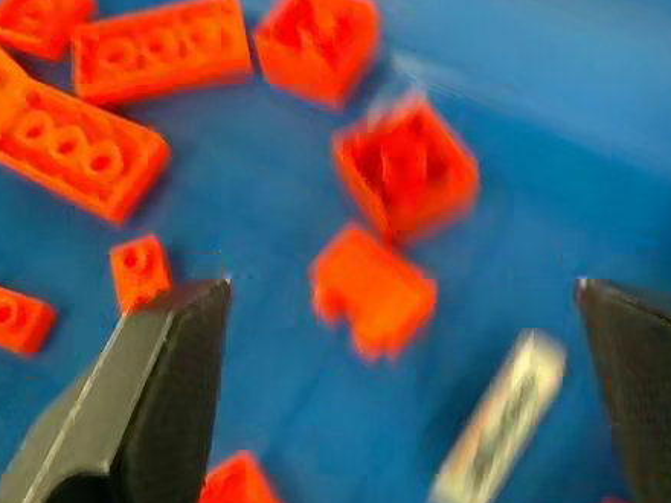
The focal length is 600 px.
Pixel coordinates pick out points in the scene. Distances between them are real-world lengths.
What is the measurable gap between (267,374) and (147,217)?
0.067 metres

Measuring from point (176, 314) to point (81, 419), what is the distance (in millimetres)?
19

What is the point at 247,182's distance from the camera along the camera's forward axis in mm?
196

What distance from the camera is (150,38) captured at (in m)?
0.215

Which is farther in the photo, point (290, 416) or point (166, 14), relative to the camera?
point (166, 14)

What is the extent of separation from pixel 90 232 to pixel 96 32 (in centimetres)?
7.8

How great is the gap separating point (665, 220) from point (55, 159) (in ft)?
0.625

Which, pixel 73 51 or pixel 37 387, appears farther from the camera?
pixel 73 51

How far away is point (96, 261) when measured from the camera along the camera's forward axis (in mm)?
189

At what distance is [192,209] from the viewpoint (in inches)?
7.62

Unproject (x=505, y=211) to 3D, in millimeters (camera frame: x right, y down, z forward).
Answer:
(51, -12, 184)

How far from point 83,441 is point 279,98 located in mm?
165

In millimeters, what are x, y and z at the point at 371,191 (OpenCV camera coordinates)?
(11, -18, 180)

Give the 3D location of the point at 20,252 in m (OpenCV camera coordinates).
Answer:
(-0.103, 0.000, 0.192)

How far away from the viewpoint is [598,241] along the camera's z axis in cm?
17.7

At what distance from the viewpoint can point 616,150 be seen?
0.604 ft

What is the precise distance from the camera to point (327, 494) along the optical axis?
155mm

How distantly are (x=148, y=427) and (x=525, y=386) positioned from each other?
0.397ft

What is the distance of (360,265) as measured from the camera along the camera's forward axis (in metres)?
0.171

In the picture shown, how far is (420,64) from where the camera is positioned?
0.205 m
